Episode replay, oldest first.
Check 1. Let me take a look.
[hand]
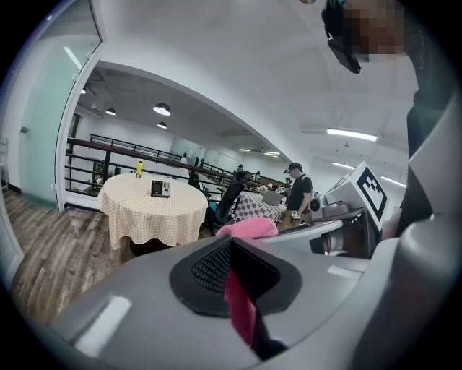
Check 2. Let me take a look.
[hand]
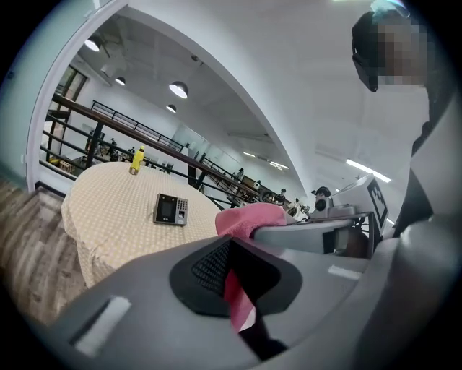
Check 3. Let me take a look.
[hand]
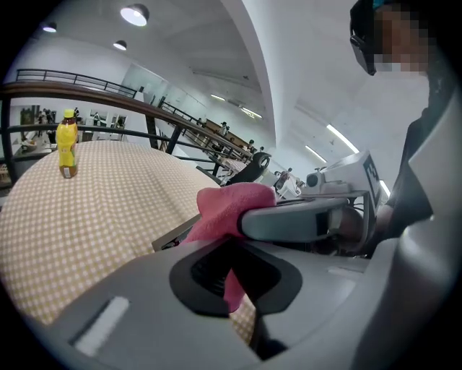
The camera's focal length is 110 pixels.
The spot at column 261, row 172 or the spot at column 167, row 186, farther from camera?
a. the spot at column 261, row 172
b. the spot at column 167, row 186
a
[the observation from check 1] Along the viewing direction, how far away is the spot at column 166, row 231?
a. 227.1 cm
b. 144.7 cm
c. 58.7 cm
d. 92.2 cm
c
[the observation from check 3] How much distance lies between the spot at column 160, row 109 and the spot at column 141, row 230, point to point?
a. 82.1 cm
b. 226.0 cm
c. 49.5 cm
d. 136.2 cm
a
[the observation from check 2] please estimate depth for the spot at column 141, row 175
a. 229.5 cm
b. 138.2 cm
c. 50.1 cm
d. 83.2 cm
c
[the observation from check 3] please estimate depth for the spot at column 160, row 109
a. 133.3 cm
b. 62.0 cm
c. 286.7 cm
b
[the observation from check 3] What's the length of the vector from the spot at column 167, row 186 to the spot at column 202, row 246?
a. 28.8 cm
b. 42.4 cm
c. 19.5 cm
b
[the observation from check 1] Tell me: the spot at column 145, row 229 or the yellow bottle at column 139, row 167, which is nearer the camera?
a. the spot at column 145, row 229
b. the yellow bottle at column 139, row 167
a
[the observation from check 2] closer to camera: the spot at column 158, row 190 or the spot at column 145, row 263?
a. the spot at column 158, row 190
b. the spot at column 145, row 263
b
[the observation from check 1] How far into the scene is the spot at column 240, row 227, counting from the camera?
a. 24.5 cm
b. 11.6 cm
b
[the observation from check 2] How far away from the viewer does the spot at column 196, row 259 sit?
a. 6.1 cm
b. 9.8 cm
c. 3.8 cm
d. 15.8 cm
a
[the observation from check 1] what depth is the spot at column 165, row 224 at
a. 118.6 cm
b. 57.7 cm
b
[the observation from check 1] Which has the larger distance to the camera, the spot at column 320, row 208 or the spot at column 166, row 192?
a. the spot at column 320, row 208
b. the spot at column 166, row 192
b
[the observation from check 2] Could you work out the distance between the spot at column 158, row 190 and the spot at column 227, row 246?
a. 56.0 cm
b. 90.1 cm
a
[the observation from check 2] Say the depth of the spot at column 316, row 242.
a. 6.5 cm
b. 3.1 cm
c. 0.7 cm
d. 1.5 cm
a
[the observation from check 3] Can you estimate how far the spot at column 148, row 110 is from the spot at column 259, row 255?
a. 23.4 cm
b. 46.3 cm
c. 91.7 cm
c
